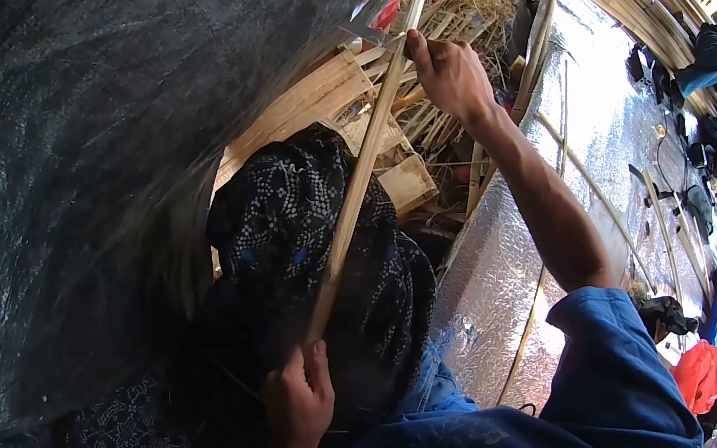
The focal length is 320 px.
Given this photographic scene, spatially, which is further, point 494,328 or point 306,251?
point 494,328

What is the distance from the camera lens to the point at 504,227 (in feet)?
1.843

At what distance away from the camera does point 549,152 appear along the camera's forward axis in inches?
23.61

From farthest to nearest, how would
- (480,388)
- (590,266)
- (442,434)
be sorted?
(480,388) → (590,266) → (442,434)

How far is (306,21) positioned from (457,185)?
0.926 meters

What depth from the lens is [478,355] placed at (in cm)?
51.6

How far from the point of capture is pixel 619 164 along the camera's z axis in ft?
2.048

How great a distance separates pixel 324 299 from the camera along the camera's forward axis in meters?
0.302

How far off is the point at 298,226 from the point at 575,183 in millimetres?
639

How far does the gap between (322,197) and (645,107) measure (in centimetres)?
121.2

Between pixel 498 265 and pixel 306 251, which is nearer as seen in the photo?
pixel 306 251

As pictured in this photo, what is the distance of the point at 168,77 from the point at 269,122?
0.452 meters

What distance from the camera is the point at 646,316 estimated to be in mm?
546

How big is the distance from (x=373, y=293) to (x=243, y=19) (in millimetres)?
249

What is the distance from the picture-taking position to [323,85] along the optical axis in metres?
0.537

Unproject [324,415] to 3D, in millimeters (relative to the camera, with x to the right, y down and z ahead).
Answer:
(-34, 190, 271)

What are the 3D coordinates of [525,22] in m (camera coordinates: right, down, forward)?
(0.682, -0.818, 0.956)

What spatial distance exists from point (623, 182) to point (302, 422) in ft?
2.959

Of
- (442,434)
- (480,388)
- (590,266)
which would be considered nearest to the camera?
(442,434)

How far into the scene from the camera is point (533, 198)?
11.78 inches

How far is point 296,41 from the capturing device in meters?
0.256

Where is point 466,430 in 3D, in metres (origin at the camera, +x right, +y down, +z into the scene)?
(0.098, 0.188, 0.230)
